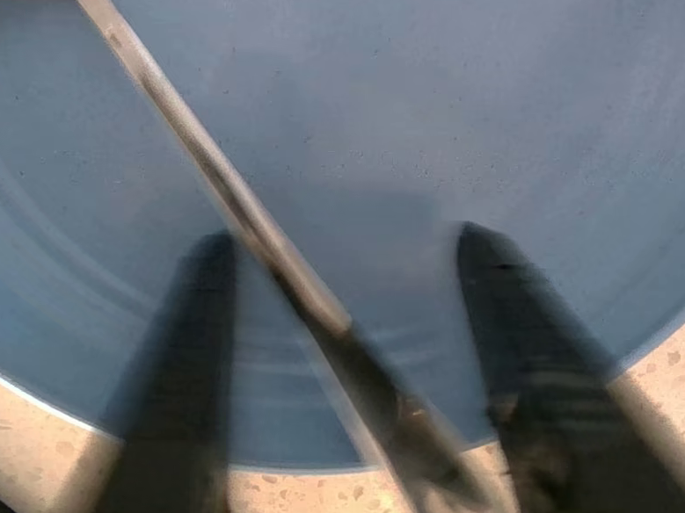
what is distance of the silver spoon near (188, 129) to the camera approximately 10.8 cm
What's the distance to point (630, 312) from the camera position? approximately 12.1 cm
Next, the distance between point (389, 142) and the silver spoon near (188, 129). approximately 4.1 cm
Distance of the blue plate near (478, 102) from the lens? approximately 12.3 cm
